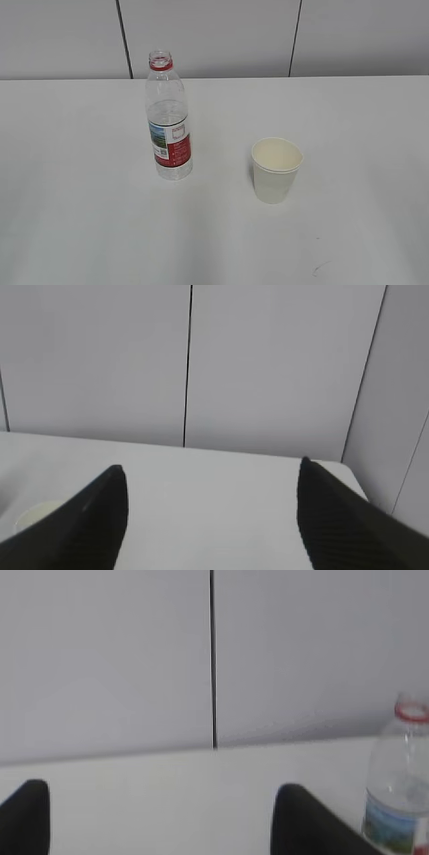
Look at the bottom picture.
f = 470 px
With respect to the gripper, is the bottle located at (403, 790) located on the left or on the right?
I'm going with right.
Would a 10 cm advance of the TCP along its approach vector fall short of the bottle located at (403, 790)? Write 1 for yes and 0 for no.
1
